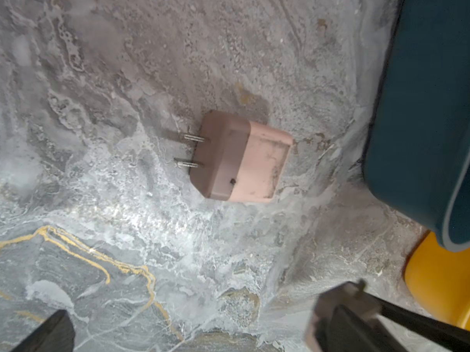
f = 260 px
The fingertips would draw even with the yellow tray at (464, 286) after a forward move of 11.1 cm.
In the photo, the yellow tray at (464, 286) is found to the right of the gripper.
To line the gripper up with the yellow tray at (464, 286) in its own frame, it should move 25.1 cm right and 11.7 cm down.
